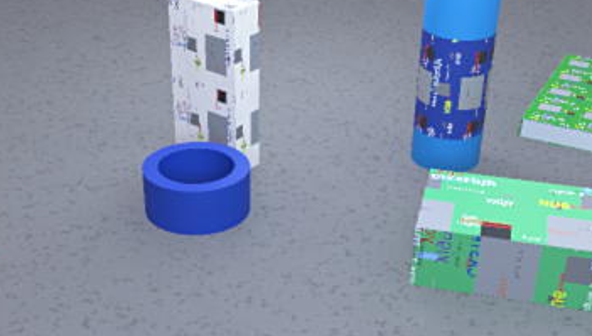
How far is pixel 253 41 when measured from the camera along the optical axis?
3.204 ft

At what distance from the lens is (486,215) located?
2.750 ft

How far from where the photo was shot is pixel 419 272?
0.839 meters

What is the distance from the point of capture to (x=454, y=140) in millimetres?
1020

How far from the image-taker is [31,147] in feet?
3.524

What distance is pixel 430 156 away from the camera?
1.036 meters
